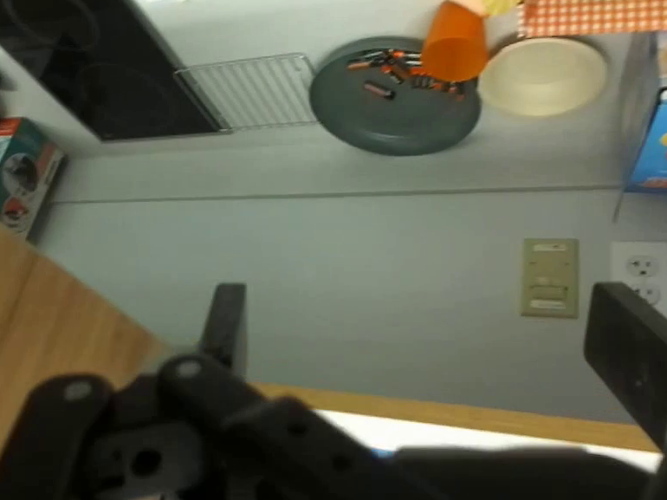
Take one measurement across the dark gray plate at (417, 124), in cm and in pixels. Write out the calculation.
Actual span ~ 24.7 cm
Opposite edges: (310, 96), (477, 96)
Span in pixels = 477 - 310 = 167 px
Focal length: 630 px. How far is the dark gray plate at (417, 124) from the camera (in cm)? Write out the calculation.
Distance = focal length * actual span / span in pixels = 630 * 24.7 / 167 = 93.2 cm
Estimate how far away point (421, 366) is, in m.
0.882
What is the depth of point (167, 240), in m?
1.183
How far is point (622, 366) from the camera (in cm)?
14.2
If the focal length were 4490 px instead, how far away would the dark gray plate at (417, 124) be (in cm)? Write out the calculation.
Distance = focal length * actual span / span in pixels = 4490 * 24.7 / 167 = 664.1 cm
